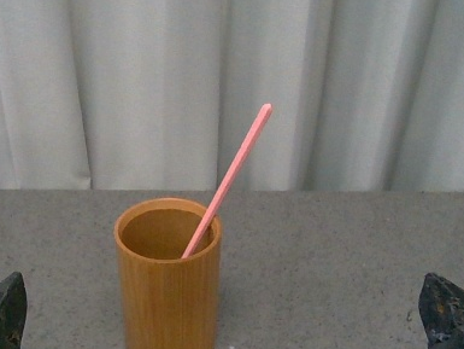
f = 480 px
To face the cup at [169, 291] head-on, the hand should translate twelve millimetres to the left and one hundred seventy-six millimetres down.
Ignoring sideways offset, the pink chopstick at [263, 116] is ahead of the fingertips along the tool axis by two hundred fifty-three millimetres.
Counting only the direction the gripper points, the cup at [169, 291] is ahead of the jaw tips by one hundred eighty-four millimetres.
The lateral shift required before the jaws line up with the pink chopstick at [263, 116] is fifty-seven millimetres to the right.
